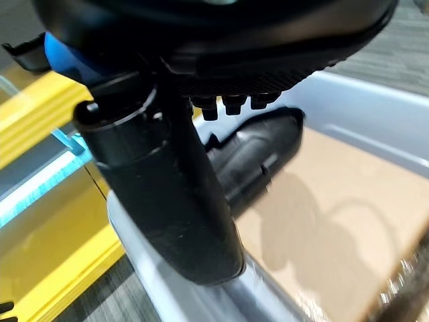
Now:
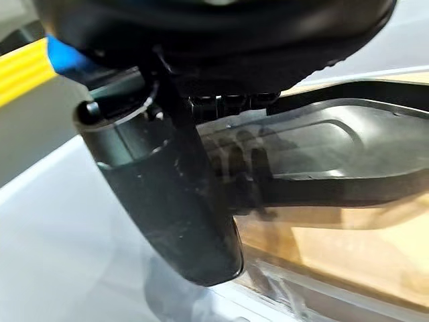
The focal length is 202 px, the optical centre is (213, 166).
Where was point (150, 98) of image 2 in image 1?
on the gripper
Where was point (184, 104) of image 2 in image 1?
on the gripper
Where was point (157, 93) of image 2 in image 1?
on the gripper
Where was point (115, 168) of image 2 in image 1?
on the gripper
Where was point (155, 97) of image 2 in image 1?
on the gripper
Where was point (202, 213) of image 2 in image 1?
on the gripper
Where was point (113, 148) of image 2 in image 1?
on the gripper
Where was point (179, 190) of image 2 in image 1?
on the gripper
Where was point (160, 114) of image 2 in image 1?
on the gripper
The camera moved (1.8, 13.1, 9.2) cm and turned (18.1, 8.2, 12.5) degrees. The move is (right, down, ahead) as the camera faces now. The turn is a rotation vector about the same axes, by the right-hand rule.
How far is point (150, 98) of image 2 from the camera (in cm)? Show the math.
Match in image 1: it moves with the camera, so can't triangulate
Estimated depth: about 5.1 cm
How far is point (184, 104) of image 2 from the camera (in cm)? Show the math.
Match in image 1: it moves with the camera, so can't triangulate
Estimated depth: about 6.2 cm
